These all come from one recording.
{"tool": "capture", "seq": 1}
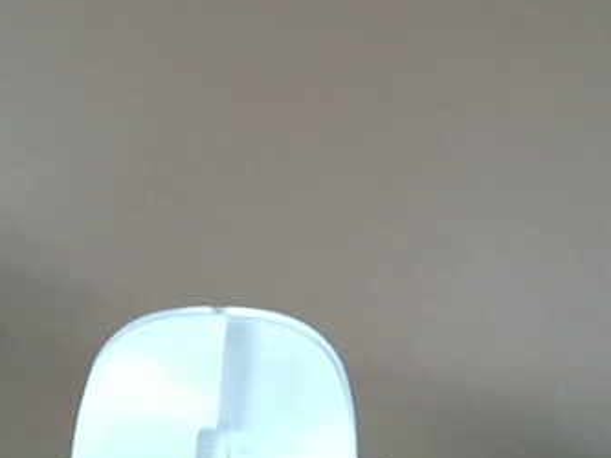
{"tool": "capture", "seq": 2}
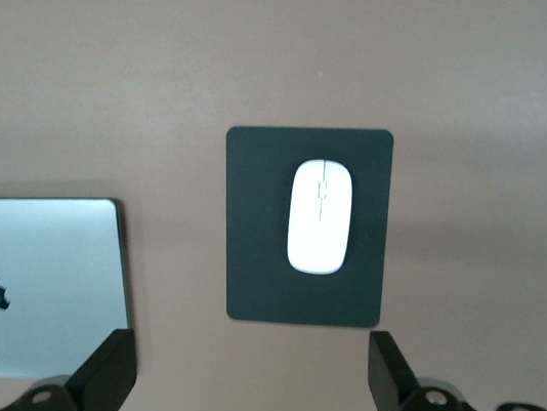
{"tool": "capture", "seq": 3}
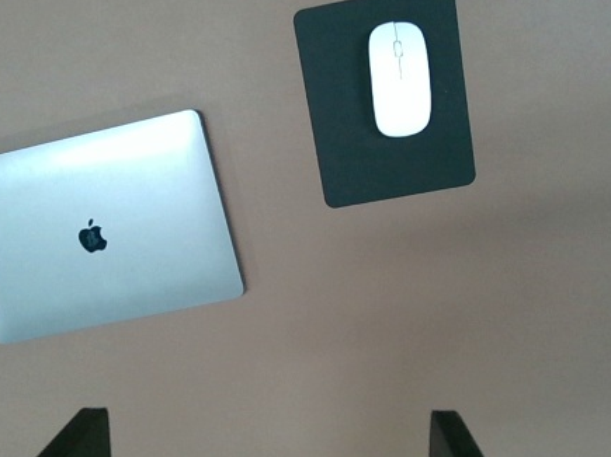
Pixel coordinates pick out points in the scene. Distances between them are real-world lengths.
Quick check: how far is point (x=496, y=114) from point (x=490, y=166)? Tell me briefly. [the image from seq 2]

Around 0.050m.

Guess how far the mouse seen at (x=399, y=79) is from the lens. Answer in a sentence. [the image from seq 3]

I'd say 0.545m.

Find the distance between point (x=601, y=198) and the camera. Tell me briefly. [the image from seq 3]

0.593m from the camera.

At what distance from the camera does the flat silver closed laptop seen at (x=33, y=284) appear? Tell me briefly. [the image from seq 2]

0.441m or so.

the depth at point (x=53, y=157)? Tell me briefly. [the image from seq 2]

Roughly 0.420m.

